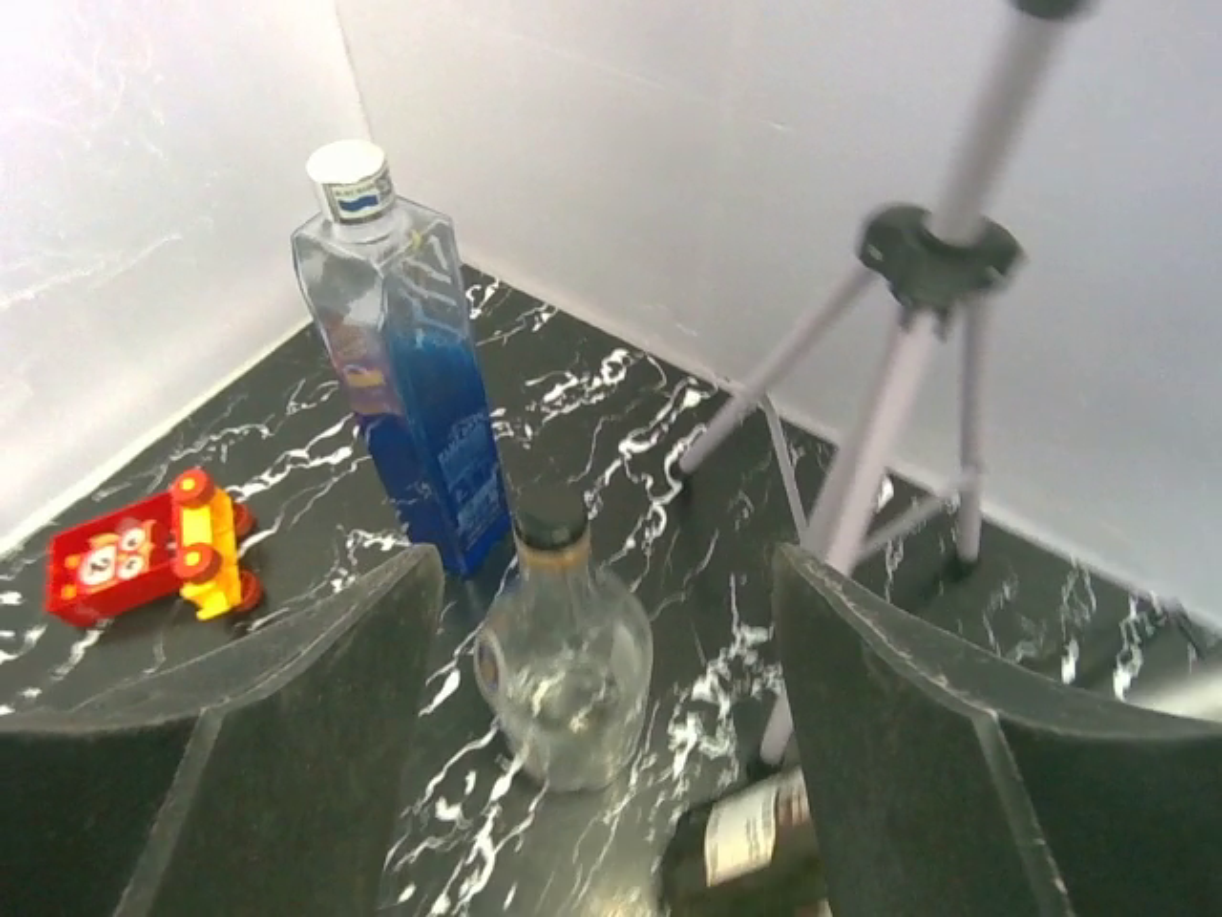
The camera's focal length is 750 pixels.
**Question:** Determine whether the black cap located at (548, 514) is narrower than 50 mm.
**Answer:** Yes.

**Question:** Do you think the wine bottle located at (739, 858) or the black cap located at (548, 514) is closer to the camera? Reply in plain English.
**Answer:** Pretty sure it's the black cap.

